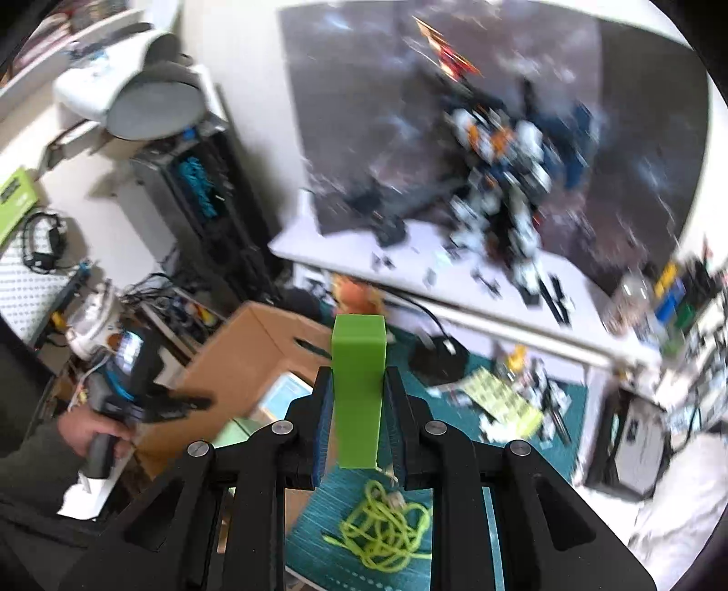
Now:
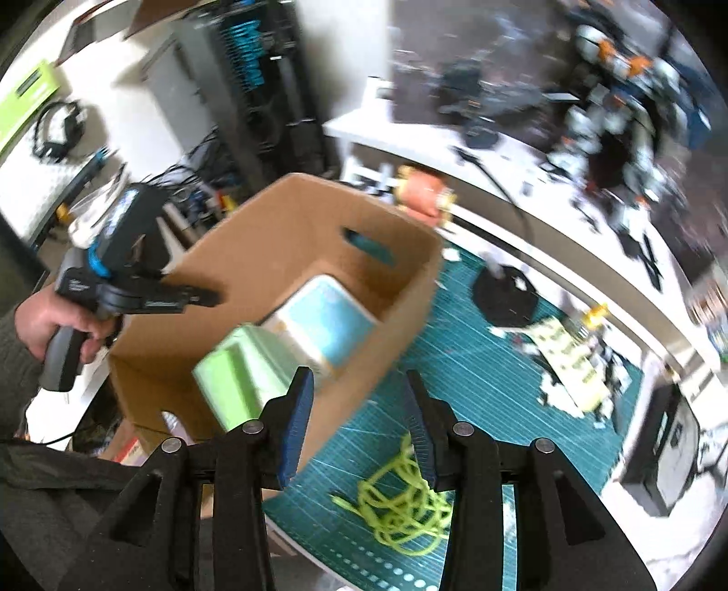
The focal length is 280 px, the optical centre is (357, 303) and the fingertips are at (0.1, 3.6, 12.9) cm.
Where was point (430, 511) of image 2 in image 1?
[399, 538]
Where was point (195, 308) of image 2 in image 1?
[196, 413]
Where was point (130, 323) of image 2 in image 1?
[150, 428]
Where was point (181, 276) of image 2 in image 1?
[182, 391]
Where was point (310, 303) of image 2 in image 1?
[282, 396]
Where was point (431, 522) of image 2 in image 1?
[401, 545]
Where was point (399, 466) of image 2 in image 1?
[367, 507]
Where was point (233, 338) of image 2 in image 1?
[227, 429]
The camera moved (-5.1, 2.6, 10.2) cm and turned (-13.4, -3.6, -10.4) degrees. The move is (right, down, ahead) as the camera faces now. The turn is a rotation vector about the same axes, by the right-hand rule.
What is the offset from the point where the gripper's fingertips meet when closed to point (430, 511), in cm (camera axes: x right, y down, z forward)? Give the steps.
Match in image 1: (399, 538)
Lens distortion: too large to triangulate
Depth ≈ 22.6 cm
Right of the camera ≈ 7.6 cm
Down from the camera ≈ 21.8 cm
From the fingertips = (right, down, depth) − fingertips = (7.6, 21.8, 22.6) − (0.1, 3.6, 12.9) = (7.5, 18.2, 9.7) cm
Would closing now pinch that exact spot? no
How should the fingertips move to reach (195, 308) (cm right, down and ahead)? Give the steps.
Match in image 1: (196, 413)
Lens distortion: too large to triangulate
Depth ≈ 26.4 cm
Right of the camera ≈ -17.4 cm
Down from the camera ≈ 0.6 cm
From the fingertips = (right, down, depth) − fingertips = (-17.4, 0.6, 26.4) − (0.1, 3.6, 12.9) = (-17.5, -3.0, 13.5) cm
Would closing now pinch that exact spot? no
